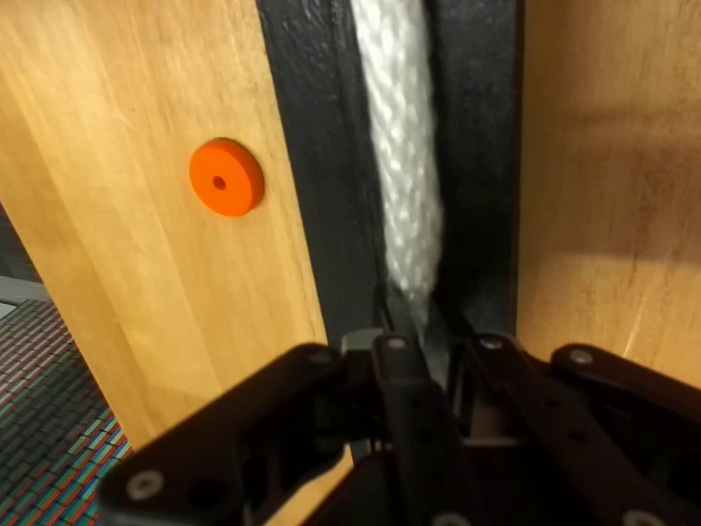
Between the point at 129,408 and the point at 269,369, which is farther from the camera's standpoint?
the point at 129,408

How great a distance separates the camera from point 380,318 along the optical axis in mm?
150

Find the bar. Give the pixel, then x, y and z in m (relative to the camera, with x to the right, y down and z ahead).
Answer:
(316,146), at (-0.010, -0.035, 0.162)

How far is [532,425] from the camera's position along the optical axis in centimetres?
9.5

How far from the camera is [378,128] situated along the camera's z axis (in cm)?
14.3

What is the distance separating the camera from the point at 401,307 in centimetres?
15.3

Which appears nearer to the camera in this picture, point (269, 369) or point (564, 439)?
point (564, 439)

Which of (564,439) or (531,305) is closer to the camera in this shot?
(564,439)

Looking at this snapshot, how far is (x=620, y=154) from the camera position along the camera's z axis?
0.189 metres

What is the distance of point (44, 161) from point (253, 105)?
162 mm

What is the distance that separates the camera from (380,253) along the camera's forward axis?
0.176 meters

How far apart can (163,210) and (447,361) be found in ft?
0.652

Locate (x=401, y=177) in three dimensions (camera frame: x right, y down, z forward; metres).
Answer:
(0.014, -0.023, 0.147)

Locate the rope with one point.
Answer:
[401, 146]

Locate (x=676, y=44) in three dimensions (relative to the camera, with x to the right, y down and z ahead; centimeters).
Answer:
(9.6, -6.5, 16.5)

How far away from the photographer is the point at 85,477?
1.044 meters

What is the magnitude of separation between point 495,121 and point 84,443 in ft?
4.104

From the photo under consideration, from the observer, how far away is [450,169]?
15.2 centimetres

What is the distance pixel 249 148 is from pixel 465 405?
0.160 m
